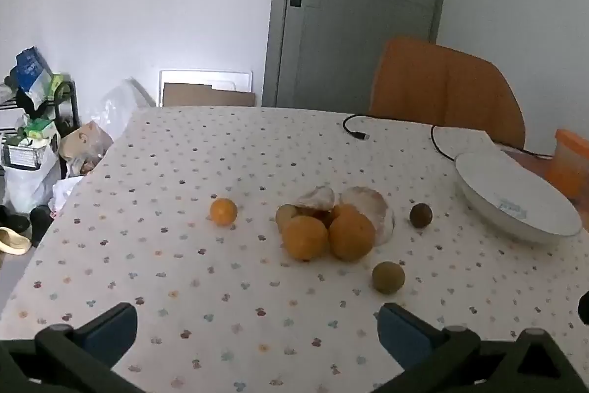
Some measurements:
**Question:** Judging by true size rather than image size, which is smaller: the green-brown round fruit at (x=387, y=276) or the small orange at (x=305, y=235)?
**Answer:** green-brown round fruit

**Question:** In the camera view, which way is the white bowl at (x=515, y=200) from the green-brown round fruit at (x=387, y=276): left or right?
**Answer:** right

**Question:** Getting the small orange at (x=305, y=235) to the white bowl at (x=515, y=200) means moving it which way on screen, right or left?
**Answer:** right

**Question:** To reach the green-brown round fruit at (x=387, y=276) in this image, which way should the white bowl at (x=515, y=200) go vertically?
**Answer:** down

